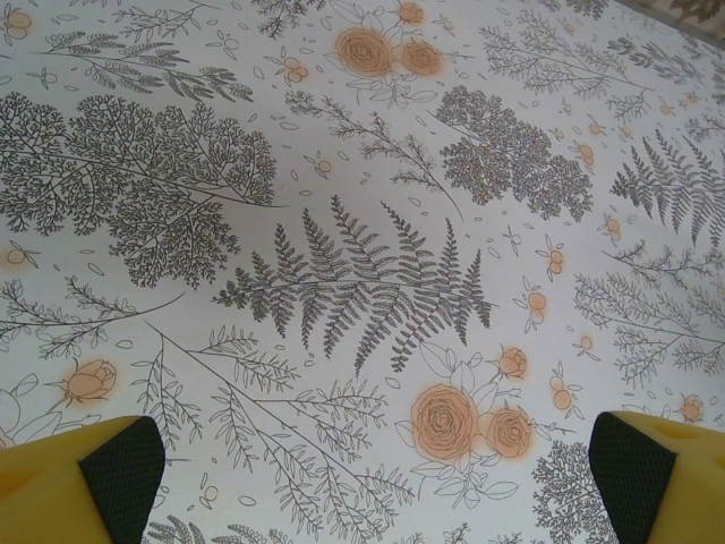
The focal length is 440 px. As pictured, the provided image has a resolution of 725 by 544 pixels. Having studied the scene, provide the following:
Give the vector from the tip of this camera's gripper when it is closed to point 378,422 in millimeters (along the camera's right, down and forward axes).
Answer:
(5, 44, 136)

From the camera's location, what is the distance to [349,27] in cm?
29.6

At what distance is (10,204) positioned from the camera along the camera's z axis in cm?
20.7

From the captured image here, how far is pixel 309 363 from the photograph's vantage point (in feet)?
0.75

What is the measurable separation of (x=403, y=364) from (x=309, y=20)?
0.746 feet

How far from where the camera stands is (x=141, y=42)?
0.25m

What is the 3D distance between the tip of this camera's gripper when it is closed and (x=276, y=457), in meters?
0.14

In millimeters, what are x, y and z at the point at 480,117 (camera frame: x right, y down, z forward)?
(80, -109, 308)

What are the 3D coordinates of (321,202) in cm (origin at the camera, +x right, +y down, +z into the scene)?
(-2.6, -4.1, 25.5)

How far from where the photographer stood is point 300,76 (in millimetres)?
274

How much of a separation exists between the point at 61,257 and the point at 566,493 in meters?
0.29

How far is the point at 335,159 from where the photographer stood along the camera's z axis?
0.27m

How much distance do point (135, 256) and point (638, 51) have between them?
1.426 ft

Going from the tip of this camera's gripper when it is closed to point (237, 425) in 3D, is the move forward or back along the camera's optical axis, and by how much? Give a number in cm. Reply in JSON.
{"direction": "forward", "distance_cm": 11.6}

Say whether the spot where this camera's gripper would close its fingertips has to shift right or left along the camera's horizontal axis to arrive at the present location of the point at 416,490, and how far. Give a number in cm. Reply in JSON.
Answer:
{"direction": "right", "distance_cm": 2.4}

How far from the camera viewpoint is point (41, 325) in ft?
0.65

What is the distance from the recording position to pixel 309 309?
23.5 cm

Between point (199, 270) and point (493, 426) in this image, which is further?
point (493, 426)

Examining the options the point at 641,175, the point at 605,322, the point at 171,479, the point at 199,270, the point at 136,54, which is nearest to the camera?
the point at 171,479

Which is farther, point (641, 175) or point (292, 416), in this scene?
point (641, 175)

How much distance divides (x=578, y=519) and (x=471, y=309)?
0.434 ft

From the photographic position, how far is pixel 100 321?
204 millimetres

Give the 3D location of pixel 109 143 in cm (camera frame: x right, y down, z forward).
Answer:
(-13.4, -6.7, 22.8)

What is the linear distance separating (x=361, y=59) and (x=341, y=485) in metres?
0.26

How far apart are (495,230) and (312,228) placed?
120 millimetres

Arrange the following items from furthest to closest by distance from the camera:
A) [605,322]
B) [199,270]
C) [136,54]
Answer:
1. [605,322]
2. [136,54]
3. [199,270]

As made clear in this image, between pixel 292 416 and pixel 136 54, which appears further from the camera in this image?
pixel 136 54
